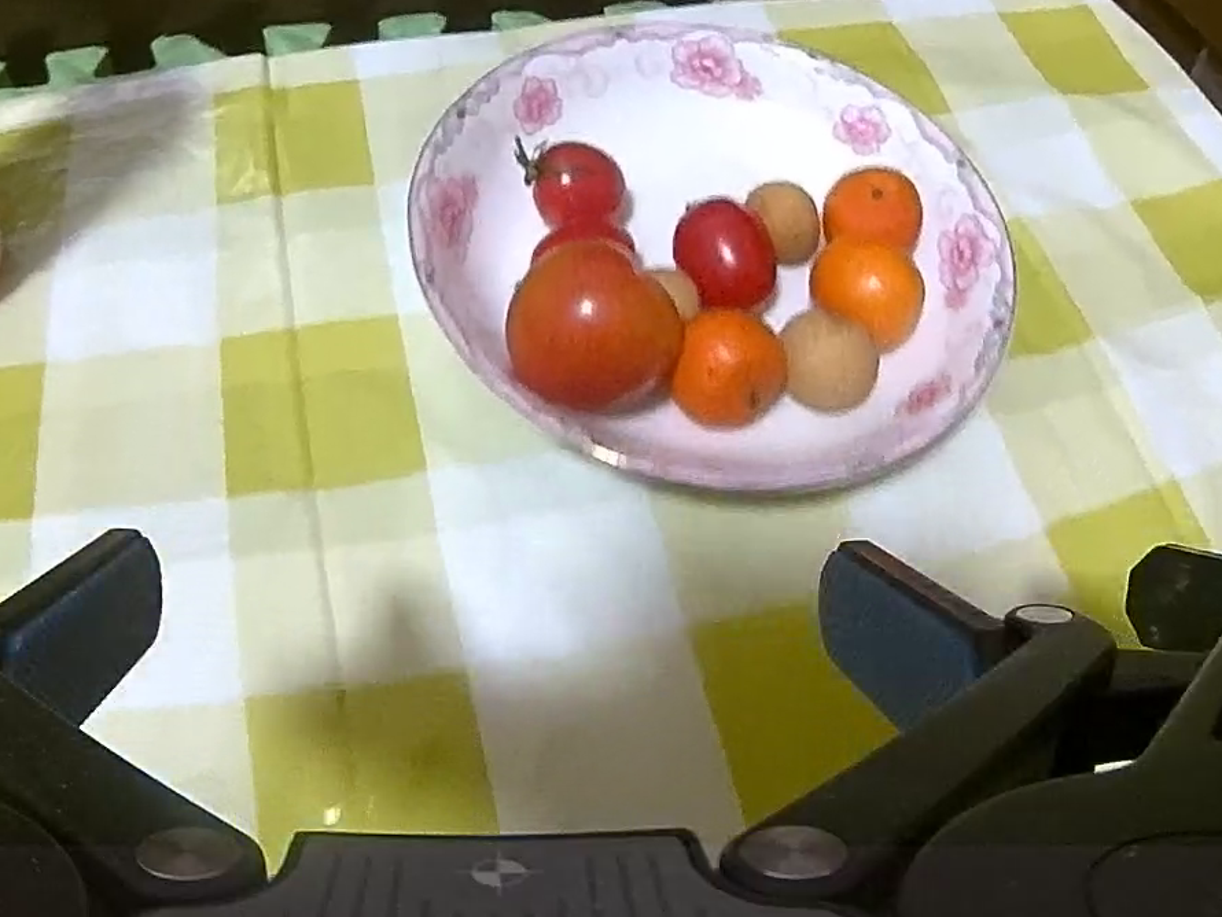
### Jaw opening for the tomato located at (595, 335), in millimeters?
about 44 mm

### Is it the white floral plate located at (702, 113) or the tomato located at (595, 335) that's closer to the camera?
the tomato

